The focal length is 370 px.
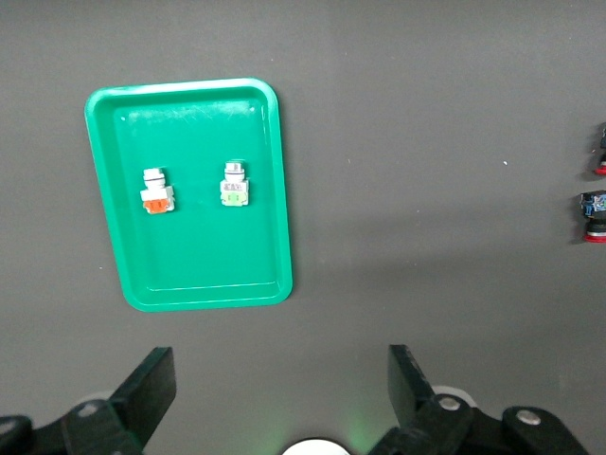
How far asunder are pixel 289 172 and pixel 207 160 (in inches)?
4.77

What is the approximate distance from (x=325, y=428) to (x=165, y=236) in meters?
0.450

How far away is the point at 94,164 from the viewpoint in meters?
0.542

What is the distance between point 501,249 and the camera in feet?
1.909

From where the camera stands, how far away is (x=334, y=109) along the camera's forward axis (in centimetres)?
52.4

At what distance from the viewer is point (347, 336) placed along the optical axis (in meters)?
0.622

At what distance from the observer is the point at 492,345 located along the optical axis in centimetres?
62.8

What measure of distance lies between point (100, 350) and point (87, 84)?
429mm

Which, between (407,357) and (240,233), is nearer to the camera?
(407,357)

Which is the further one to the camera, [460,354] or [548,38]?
[460,354]

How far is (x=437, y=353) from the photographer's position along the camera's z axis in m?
0.631

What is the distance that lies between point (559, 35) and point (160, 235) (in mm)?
640

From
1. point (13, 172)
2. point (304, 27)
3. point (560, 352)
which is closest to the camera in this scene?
point (304, 27)

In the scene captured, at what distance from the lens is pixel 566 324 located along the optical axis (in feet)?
2.029

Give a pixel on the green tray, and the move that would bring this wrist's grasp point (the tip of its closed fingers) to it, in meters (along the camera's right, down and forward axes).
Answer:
[198,256], offset (-0.160, -0.023, 0.416)

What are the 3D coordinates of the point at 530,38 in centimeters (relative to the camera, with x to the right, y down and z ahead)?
(30.9, -26.5, 50.0)

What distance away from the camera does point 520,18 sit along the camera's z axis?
0.493 meters

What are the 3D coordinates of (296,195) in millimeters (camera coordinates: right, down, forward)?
(-14, -54, 557)
